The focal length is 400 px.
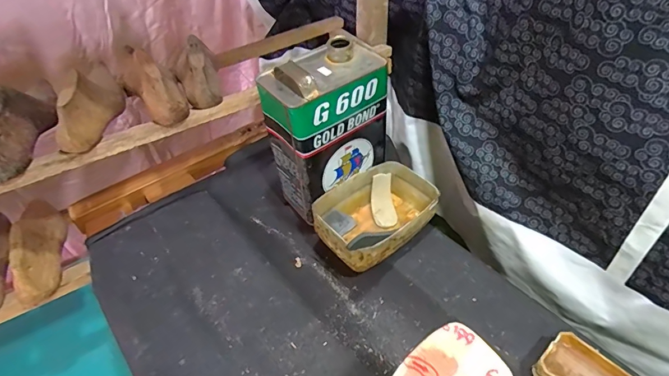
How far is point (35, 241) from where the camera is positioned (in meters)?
0.623

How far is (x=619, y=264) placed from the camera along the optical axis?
0.594m

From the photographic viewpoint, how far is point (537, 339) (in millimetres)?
496

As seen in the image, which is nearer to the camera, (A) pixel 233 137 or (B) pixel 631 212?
(B) pixel 631 212

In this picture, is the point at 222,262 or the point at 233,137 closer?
the point at 222,262

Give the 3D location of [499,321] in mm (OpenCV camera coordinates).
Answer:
(214, 173, 515)

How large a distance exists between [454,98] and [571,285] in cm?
37.1

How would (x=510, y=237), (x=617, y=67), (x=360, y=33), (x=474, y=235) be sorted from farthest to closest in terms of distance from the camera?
(x=474, y=235) > (x=360, y=33) > (x=510, y=237) > (x=617, y=67)

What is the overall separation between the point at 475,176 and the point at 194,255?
0.495 meters

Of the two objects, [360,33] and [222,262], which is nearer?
[222,262]

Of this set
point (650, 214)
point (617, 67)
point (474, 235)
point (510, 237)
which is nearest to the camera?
point (617, 67)

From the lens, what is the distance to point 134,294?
565 millimetres

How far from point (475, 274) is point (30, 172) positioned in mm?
610

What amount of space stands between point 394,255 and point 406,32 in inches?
17.37

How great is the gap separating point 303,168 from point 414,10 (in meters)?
0.393

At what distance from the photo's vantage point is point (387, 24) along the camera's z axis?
76.7 cm

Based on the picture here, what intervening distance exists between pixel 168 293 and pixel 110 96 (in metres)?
0.321

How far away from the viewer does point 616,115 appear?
500 mm

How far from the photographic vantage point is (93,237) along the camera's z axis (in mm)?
664

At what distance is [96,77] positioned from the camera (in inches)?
26.25

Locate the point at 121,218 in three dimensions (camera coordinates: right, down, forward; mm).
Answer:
(-373, 53, 695)

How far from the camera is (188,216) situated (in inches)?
26.75

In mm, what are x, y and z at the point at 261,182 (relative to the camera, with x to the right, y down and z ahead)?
(-138, -10, 746)
